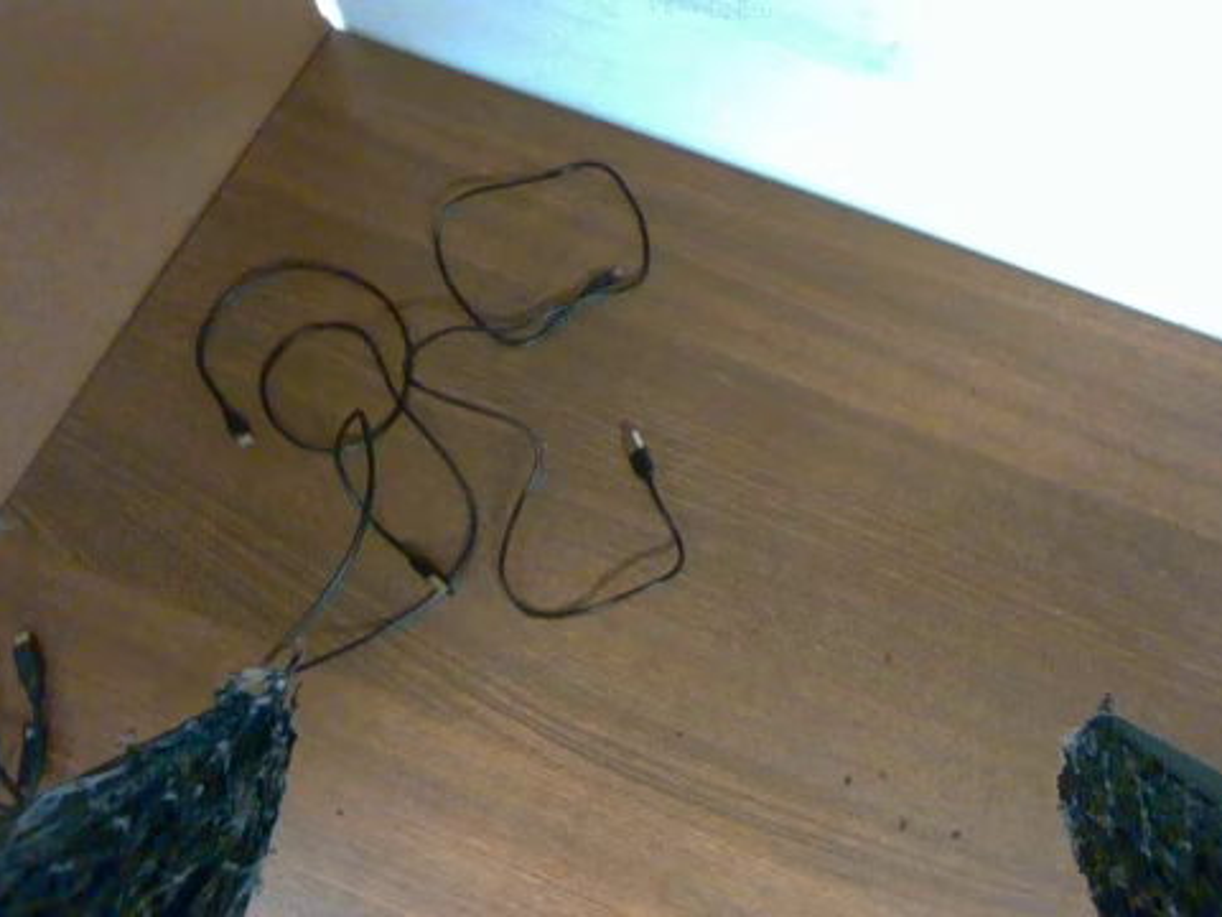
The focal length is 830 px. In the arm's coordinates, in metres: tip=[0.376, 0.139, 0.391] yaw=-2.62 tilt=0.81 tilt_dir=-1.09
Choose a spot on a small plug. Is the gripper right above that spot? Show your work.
Small plug: pixel (642, 462)
Going straight down, the gripper lands at: (655, 762)
Gap right in the image ≈ -0.012 m
Gap up in the image ≈ 0.181 m
Image right, in the arm's axes = (cos(yaw), sin(yaw)) = (cos(-2.62), sin(-2.62)) = (-0.867, -0.498)
Image up, in the arm's axes = (-sin(yaw), cos(yaw)) = (0.498, -0.867)
Move = gap right × image right + gap up × image up = -0.012 × (-0.867, -0.498) + 0.181 × (0.498, -0.867) = (0.101, -0.151) m
Goal = tip + move = (0.376, 0.139) + (0.101, -0.151) = (0.477, -0.012) m
Distance to move = √(0.101² + (-0.151)²) = 0.182 m
Lined up (within 0.02 m)? 0.182 ≥ 0.02, so no
